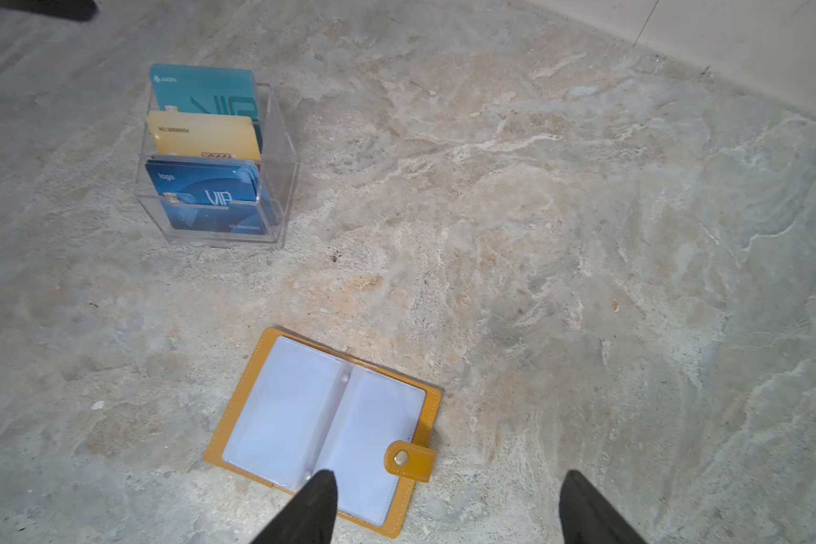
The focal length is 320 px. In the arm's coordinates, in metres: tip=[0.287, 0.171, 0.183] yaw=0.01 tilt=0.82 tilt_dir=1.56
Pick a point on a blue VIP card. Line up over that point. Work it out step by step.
Blue VIP card: at (192, 89)
Going straight down, the gripper lands at: (434, 456)
Offset right in the image ≈ -0.205 m
Offset up in the image ≈ 0.273 m
Image right, in the arm's axes = (cos(yaw), sin(yaw)) = (cos(0.01), sin(0.01)) = (1.000, 0.010)
Image up, in the arm's axes = (-sin(yaw), cos(yaw)) = (-0.010, 1.000)
Move = offset right × image right + offset up × image up = -0.205 × (1.000, 0.010) + 0.273 × (-0.010, 1.000) = (-0.208, 0.271) m
Goal = tip + move = (0.287, 0.171) + (-0.208, 0.271) = (0.079, 0.442) m
Distance to move = √((-0.208)² + 0.271²) = 0.342 m
Lined up to begin with (within 0.02 m)? 0.342 ≥ 0.02, so no
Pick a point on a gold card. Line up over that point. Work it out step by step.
Gold card: at (189, 133)
Going straight down, the gripper lands at: (434, 456)
Offset right in the image ≈ -0.208 m
Offset up in the image ≈ 0.239 m
Image right, in the arm's axes = (cos(yaw), sin(yaw)) = (cos(0.01), sin(0.01)) = (1.000, 0.010)
Image up, in the arm's axes = (-sin(yaw), cos(yaw)) = (-0.010, 1.000)
Move = offset right × image right + offset up × image up = -0.208 × (1.000, 0.010) + 0.239 × (-0.010, 1.000) = (-0.210, 0.237) m
Goal = tip + move = (0.287, 0.171) + (-0.210, 0.237) = (0.077, 0.408) m
Distance to move = √((-0.210)² + 0.237²) = 0.317 m
Lined up to begin with (within 0.02 m)? 0.317 ≥ 0.02, so no
